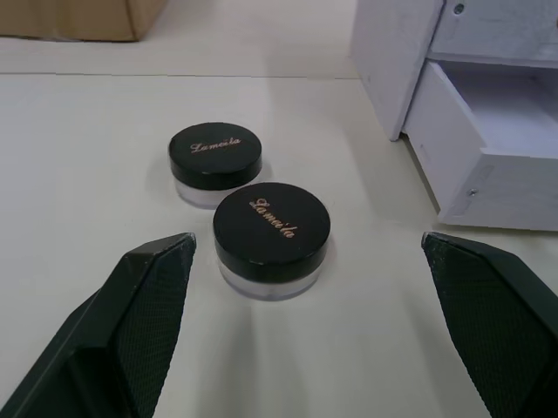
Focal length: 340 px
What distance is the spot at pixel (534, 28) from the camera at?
19.7 cm.
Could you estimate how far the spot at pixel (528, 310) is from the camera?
6.1 cm.
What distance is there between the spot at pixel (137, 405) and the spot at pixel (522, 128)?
28.2 cm.
